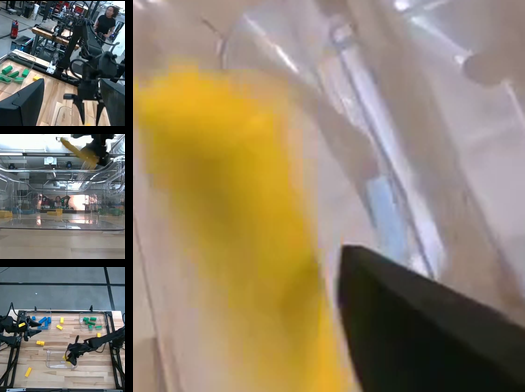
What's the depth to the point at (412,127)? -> The distance between the camera and the point at (412,127) comes out to 263 mm.
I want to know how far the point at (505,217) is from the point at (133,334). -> Measured in 3D, the distance from the point at (505,217) to the point at (133,334) is 175 mm.
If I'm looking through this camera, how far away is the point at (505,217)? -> The camera sees the point at (505,217) at a depth of 246 mm.
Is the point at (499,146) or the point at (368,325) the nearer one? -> Between the point at (499,146) and the point at (368,325), the one closer to the camera is the point at (368,325).
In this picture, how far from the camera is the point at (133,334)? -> The point at (133,334) lies at roughly 290 mm from the camera.
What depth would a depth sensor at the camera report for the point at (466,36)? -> The camera is separated from the point at (466,36) by 262 mm.
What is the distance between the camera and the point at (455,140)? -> From the lens, the point at (455,140) is about 256 mm away.
